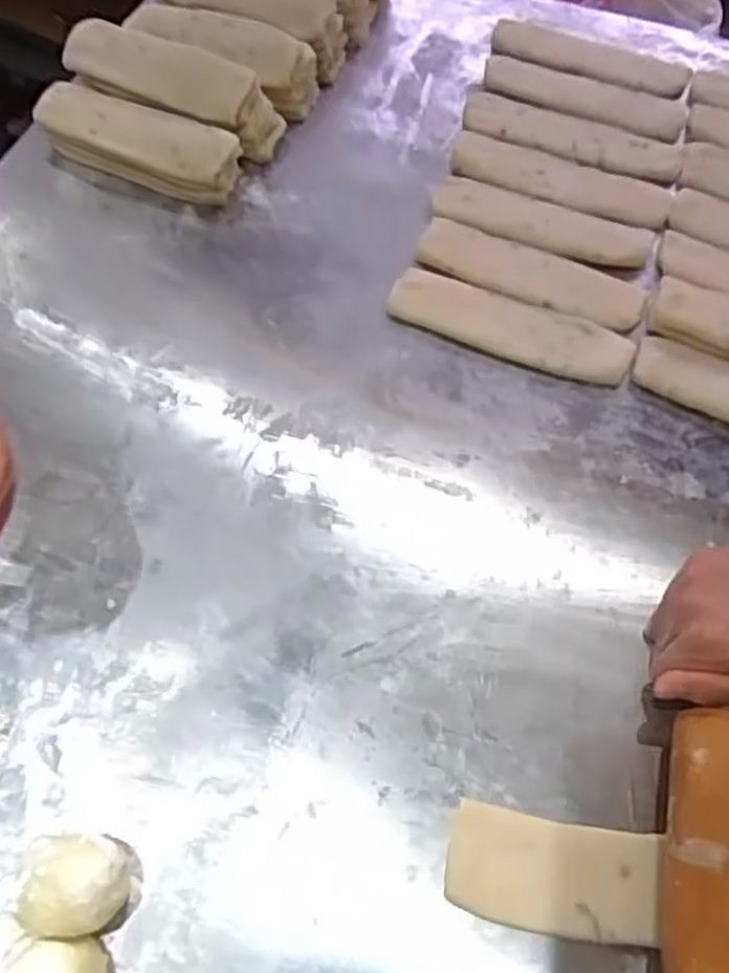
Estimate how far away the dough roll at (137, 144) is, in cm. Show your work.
Edge pixels: (32, 111), (238, 177)
Actual span ~ 19.3 cm
Span in the image = sqrt((238 - 32)**2 + (177 - 111)**2) = 216 px
Focal length ~ 770 px
Depth = focal length * actual span / span in the image = 770 * 19.3 / 216 = 68.8 cm
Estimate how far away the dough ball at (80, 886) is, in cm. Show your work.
Edge pixels: (18, 889), (131, 889)
Actual span ~ 6.1 cm
Span in the image = 131 - 18 = 113 px
Depth = focal length * actual span / span in the image = 770 * 6.1 / 113 = 41.6 cm
